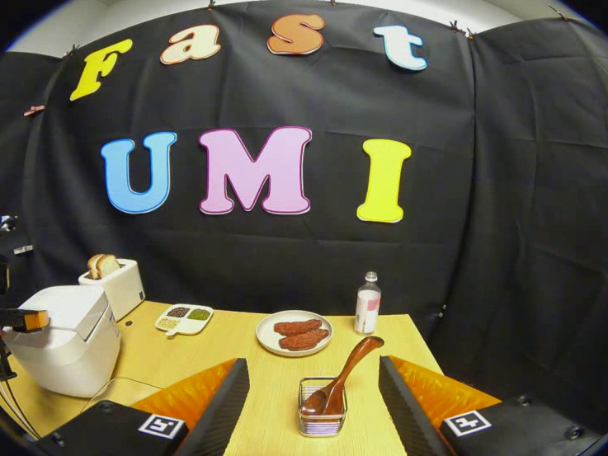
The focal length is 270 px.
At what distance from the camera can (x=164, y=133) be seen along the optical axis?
0.768m

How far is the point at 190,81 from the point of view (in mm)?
735

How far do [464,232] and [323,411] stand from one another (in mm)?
838

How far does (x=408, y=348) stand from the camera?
0.547 metres

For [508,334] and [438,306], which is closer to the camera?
[508,334]

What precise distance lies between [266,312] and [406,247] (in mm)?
550

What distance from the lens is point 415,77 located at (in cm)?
76.5

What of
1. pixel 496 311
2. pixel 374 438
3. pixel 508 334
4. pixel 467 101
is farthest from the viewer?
pixel 467 101

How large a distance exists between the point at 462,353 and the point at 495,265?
40.0 centimetres

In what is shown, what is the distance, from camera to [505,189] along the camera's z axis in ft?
2.316

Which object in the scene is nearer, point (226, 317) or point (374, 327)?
point (374, 327)

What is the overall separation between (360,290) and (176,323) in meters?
0.536

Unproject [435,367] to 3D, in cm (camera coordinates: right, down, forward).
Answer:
(29.6, 35.1, 46.0)

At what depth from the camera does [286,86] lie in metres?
0.759

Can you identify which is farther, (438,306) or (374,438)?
(438,306)

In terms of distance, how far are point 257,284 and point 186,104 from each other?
752 mm

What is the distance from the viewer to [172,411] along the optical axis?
7.3cm

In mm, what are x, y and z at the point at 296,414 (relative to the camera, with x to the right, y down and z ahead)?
(-17, 378, 363)

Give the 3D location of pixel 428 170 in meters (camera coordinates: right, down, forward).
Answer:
(0.421, -0.229, 0.811)

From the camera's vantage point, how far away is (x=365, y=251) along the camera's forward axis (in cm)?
84.7

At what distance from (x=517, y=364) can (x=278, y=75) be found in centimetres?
135.6

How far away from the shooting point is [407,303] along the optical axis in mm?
880

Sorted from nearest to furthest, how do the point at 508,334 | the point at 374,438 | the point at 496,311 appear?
the point at 374,438
the point at 508,334
the point at 496,311
